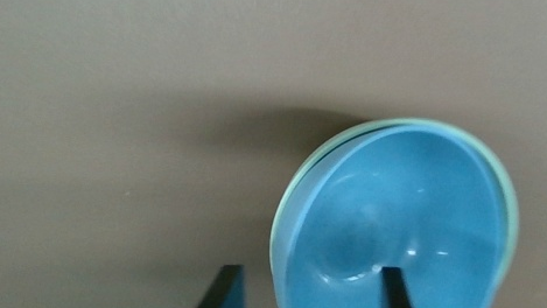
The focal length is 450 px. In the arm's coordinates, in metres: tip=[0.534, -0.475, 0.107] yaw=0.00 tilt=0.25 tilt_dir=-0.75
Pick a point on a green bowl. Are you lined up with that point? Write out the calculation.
Green bowl: at (506, 186)
Spot straight below the gripper: (287, 175)
Error right in the image ≈ 0.119 m
Error up in the image ≈ 0.001 m
Image right, in the arm's axes = (cos(yaw), sin(yaw)) = (cos(0.00), sin(0.00)) = (1.000, 0.000)
Image up, in the arm's axes = (-sin(yaw), cos(yaw)) = (0.000, 1.000)
Move = error right · image right + error up · image up = 0.119 · (1.000, 0.000) + 0.001 · (0.000, 1.000) = (0.119, 0.001) m
Goal = tip + move = (0.534, -0.475) + (0.119, 0.001) = (0.653, -0.474) m
Distance to move = √(0.119² + 0.001²) = 0.119 m
Lined up (within 0.02 m)? 0.119 ≥ 0.02, so no
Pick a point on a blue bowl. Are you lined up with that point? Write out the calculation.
Blue bowl: at (398, 244)
Spot straight below the gripper: (287, 175)
Error right in the image ≈ 0.062 m
Error up in the image ≈ -0.040 m
Image right, in the arm's axes = (cos(yaw), sin(yaw)) = (cos(0.00), sin(0.00)) = (1.000, 0.000)
Image up, in the arm's axes = (-sin(yaw), cos(yaw)) = (0.000, 1.000)
Move = error right · image right + error up · image up = 0.062 · (1.000, 0.000) + (-0.040) · (0.000, 1.000) = (0.062, -0.040) m
Goal = tip + move = (0.534, -0.475) + (0.062, -0.040) = (0.596, -0.515) m
Distance to move = √(0.062² + (-0.040)²) = 0.074 m
Lined up (within 0.02 m)? 0.074 ≥ 0.02, so no
